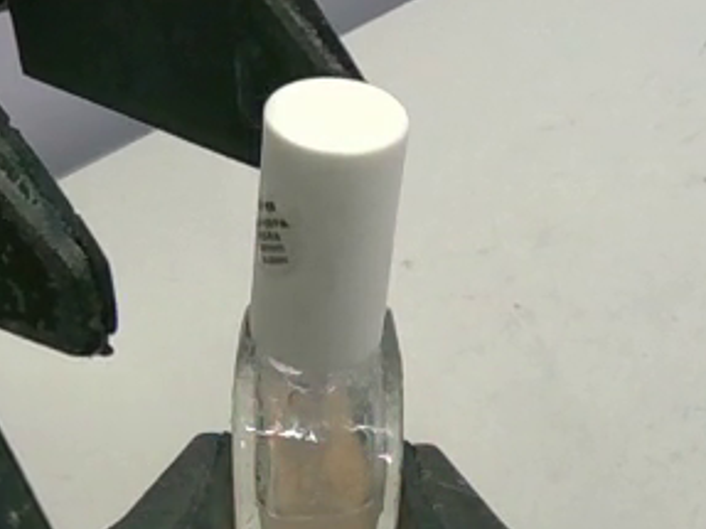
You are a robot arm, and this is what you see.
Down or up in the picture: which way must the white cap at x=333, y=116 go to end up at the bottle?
down
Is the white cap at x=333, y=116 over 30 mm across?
nope
